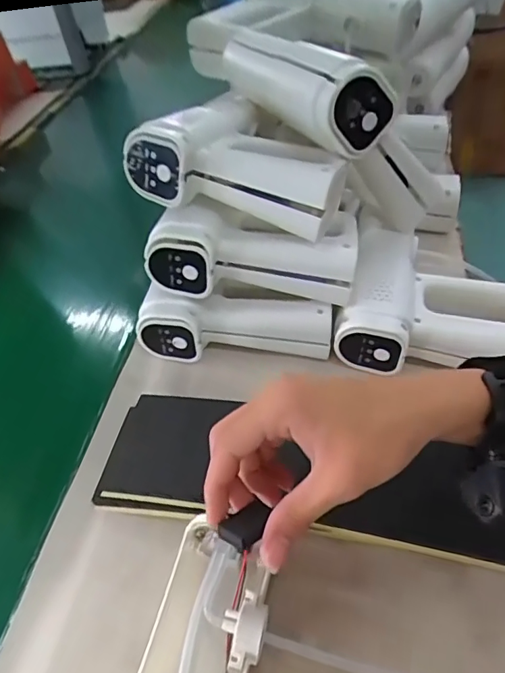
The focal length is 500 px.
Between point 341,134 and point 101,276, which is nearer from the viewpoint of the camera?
point 341,134

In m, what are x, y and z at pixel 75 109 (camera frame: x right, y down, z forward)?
(-0.404, -0.520, 1.139)

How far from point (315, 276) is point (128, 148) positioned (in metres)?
0.19

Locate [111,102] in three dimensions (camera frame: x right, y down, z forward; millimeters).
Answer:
(-400, -663, 1407)

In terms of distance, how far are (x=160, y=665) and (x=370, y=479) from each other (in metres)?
0.17

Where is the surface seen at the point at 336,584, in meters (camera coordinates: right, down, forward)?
(0.056, 0.166, 0.332)

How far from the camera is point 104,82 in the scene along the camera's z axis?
1.34 metres

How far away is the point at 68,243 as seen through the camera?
1.38 meters

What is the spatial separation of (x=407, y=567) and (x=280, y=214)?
0.27 m

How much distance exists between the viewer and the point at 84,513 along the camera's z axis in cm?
38.2

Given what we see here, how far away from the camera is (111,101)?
140.6 cm

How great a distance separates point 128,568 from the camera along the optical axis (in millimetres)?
352

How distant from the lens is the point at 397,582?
0.33 metres

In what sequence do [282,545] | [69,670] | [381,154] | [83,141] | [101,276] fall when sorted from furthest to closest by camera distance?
[101,276]
[83,141]
[381,154]
[69,670]
[282,545]

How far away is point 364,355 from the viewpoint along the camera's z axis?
1.456 feet

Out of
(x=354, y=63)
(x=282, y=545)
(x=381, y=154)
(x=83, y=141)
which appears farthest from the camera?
(x=83, y=141)

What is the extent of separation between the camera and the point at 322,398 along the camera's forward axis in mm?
269

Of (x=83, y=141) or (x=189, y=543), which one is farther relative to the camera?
(x=83, y=141)

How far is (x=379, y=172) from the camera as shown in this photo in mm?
439

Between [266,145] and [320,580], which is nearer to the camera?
[320,580]

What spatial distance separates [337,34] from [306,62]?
8.84 inches

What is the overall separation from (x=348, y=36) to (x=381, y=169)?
0.23 m

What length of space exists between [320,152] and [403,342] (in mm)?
179
